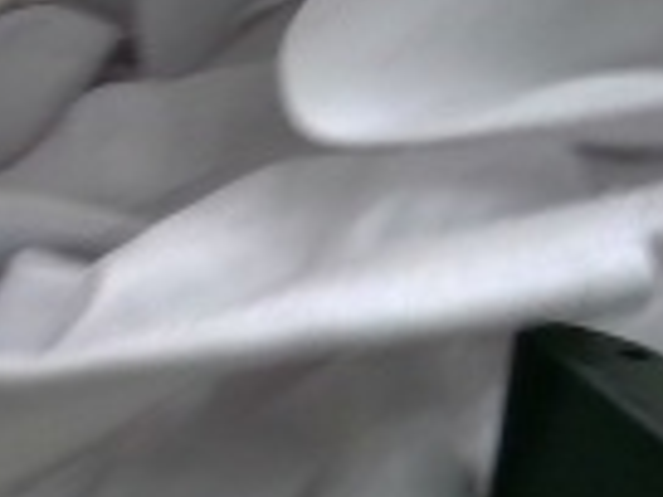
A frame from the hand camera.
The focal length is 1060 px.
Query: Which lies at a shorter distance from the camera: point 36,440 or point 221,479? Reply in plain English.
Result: Point 36,440 is in front.
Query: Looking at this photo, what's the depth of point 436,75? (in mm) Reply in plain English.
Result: Its depth is about 102 mm.
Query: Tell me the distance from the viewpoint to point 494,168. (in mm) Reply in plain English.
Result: Maybe 104 mm.
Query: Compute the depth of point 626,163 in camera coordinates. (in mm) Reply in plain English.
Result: Point 626,163 sits about 107 mm away.
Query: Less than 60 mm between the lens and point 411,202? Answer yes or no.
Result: no
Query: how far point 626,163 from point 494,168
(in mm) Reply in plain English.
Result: About 12 mm, straight-line.
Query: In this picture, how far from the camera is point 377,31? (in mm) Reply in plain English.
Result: Close to 99 mm.
